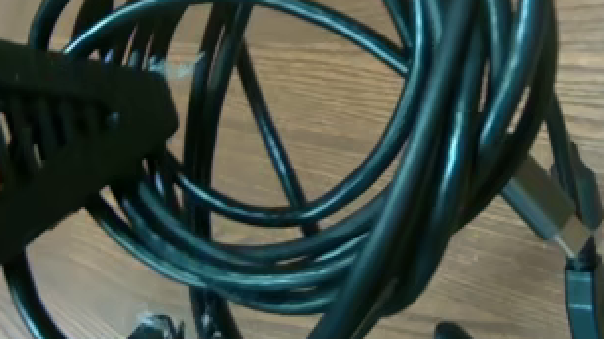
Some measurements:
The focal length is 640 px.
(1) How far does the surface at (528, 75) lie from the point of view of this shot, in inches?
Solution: Roughly 4.2 in
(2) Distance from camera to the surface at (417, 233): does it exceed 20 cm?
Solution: Nope
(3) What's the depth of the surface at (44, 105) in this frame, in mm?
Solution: Roughly 132 mm
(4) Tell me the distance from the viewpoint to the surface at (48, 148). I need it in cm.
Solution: Roughly 13.1 cm
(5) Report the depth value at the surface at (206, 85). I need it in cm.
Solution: Roughly 15.3 cm
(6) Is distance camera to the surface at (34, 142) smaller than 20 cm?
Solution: Yep
